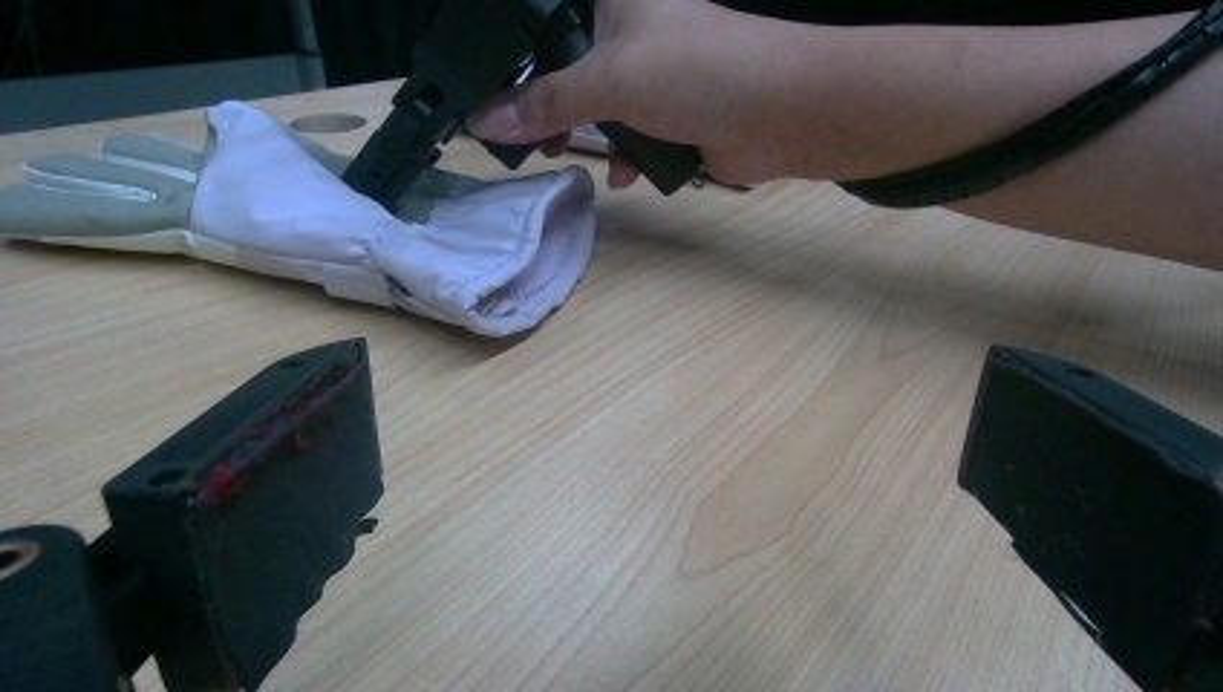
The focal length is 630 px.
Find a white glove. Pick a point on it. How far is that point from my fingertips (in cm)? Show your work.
Where the fingertips would meet: at (665, 388), depth ≈ 11.4 cm
White glove: at (477, 260), depth ≈ 22.4 cm
Ahead = object depth - fingertip depth = 22.4 - 11.4 = 11.0 cm
Right of the fingertips ≈ -5.8 cm
Down from the fingertips ≈ -3.8 cm
Distance = √(ahead² + right² + down²) = √(11.0² + (-5.8)² + (-3.8)²) = 13.0 cm
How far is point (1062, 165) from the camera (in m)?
0.204
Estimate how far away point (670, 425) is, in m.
0.197
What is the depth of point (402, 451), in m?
0.180
